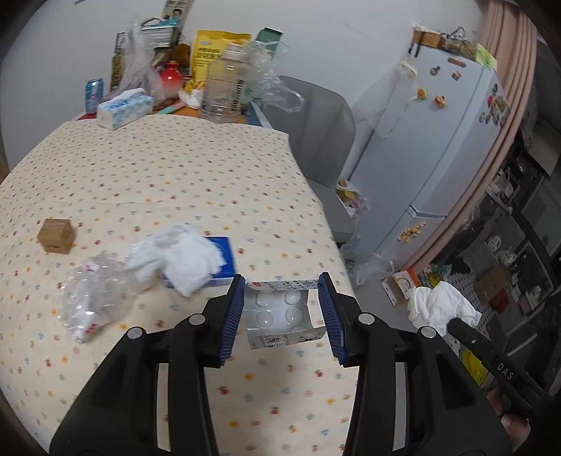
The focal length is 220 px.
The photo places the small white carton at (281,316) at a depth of 0.12m.
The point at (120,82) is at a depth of 0.41m.
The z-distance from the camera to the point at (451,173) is 0.77m.
